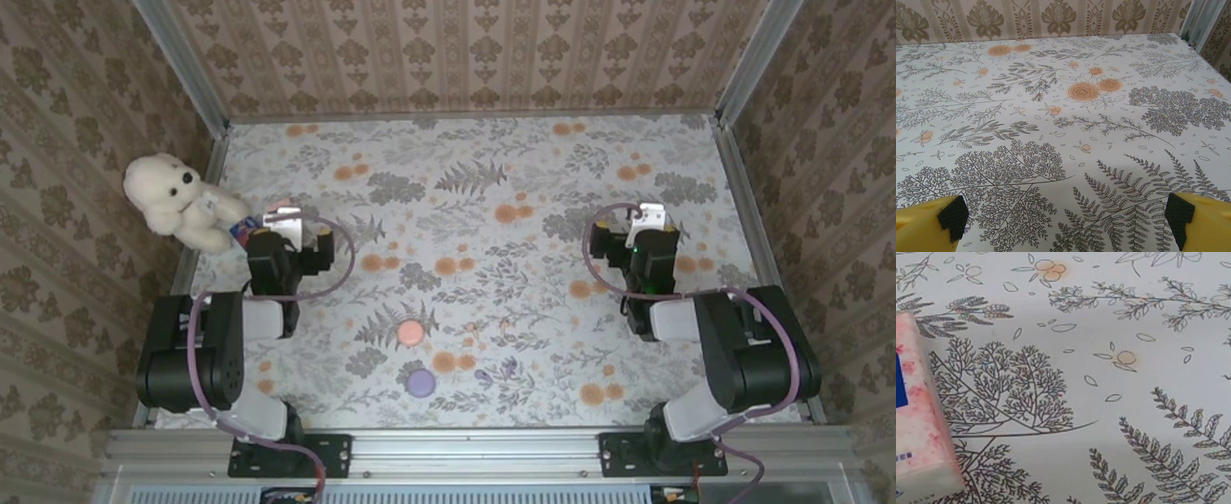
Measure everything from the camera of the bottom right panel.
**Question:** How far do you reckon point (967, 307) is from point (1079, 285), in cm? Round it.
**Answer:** approx. 6 centimetres

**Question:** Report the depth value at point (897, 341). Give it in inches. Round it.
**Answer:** approx. 7 inches

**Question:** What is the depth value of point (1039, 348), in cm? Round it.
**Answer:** approx. 22 centimetres

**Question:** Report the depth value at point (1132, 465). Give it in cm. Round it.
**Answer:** approx. 18 centimetres

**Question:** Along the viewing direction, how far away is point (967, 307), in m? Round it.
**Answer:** approx. 0.23 metres

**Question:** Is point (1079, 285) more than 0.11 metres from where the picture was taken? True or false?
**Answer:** true

